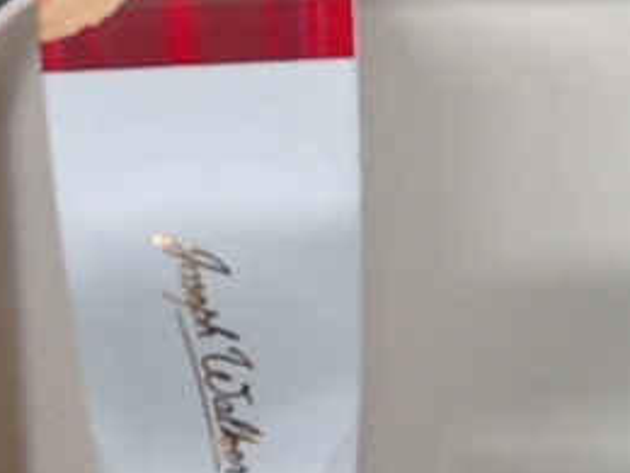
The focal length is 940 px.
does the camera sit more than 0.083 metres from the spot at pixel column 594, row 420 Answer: Yes
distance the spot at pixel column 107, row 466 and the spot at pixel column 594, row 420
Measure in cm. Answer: That's roughly 11.8 centimetres.
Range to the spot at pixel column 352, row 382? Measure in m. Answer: Somewhere near 0.128 metres.
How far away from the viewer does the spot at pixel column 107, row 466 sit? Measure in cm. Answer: The spot at pixel column 107, row 466 sits about 13.2 centimetres away.
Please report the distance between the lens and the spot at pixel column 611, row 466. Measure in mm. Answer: About 209 millimetres from the camera.
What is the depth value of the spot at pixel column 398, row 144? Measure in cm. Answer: It's 19.9 centimetres away.
